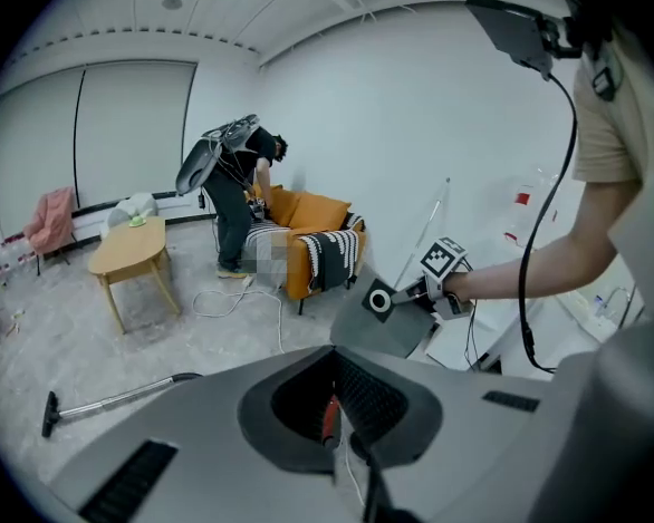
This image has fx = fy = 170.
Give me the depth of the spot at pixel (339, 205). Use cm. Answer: Close to 126.1 centimetres.
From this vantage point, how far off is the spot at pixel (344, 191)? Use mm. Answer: 1466 millimetres.
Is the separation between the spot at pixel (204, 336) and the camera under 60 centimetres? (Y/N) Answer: N
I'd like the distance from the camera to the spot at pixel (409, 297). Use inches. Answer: I'd say 13.8 inches.
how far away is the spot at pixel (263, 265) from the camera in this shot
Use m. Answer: Looks like 1.128 metres.
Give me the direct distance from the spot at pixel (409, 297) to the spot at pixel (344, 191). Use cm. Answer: I get 132.6 centimetres.
